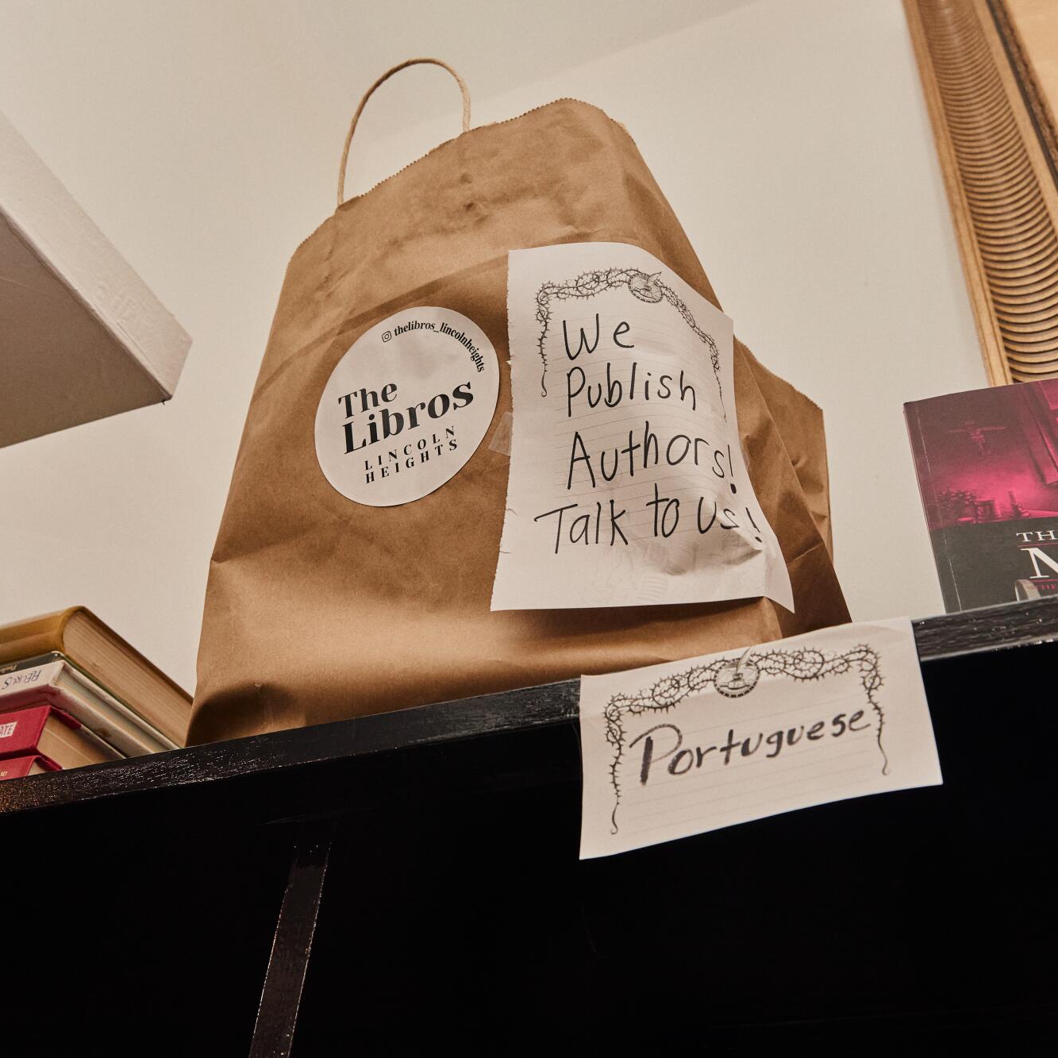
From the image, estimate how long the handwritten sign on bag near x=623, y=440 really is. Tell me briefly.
That's around 17.0 cm.
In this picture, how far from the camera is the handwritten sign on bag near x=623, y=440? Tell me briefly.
67.2 cm.
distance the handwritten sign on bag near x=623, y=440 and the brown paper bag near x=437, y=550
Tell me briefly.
I'd say 10.4 cm.
